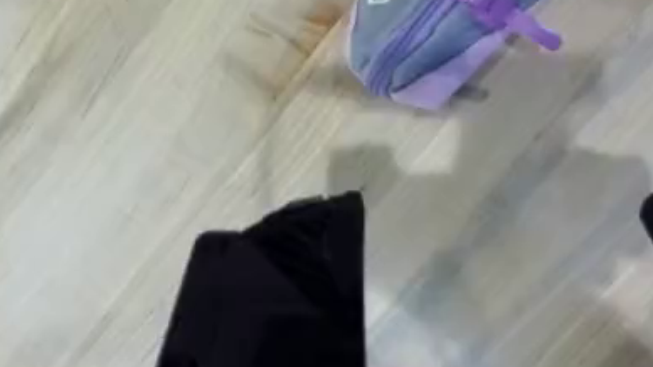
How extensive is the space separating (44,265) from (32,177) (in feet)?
0.194

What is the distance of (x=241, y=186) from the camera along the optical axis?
39.6 centimetres

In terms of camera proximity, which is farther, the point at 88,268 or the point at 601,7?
the point at 88,268

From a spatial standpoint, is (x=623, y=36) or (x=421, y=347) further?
(x=421, y=347)

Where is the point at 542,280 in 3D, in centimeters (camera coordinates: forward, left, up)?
(37.1, -13.3, -5.9)

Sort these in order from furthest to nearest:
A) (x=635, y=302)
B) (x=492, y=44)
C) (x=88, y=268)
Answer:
(x=88, y=268)
(x=635, y=302)
(x=492, y=44)

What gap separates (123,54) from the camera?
1.312 ft

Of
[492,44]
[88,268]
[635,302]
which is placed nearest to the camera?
[492,44]

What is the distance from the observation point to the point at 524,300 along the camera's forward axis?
14.75 inches

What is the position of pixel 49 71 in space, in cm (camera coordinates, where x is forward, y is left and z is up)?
(40.9, 17.9, 7.3)

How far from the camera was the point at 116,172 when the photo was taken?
0.409 m

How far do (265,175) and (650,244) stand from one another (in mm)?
240

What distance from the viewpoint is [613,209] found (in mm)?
360

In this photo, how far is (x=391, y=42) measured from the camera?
0.305 meters

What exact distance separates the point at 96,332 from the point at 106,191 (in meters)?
0.096

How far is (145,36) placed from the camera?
396 millimetres

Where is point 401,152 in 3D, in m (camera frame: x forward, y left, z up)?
(0.377, -0.047, 0.019)

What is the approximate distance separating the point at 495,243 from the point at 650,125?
11.5 centimetres

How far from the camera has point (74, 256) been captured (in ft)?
1.380

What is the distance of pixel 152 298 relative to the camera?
16.34 inches

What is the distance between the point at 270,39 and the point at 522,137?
167 mm

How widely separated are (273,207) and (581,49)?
0.212m
